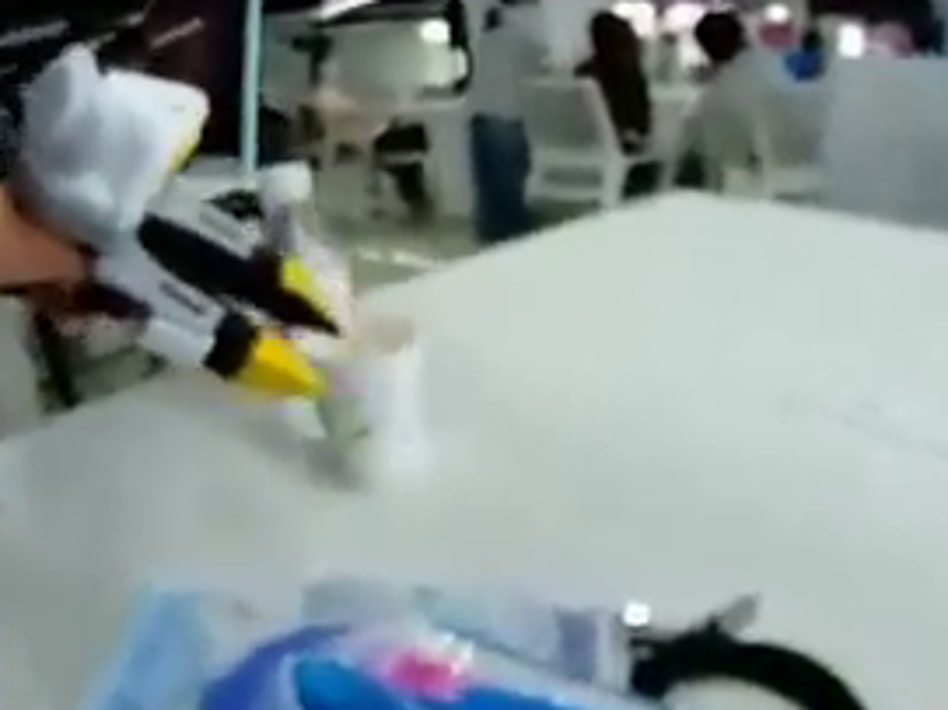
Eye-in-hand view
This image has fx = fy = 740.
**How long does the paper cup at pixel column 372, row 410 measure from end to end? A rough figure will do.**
around 10 centimetres

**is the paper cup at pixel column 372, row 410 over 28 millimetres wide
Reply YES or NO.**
YES

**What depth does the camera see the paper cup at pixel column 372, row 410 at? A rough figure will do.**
around 40 centimetres

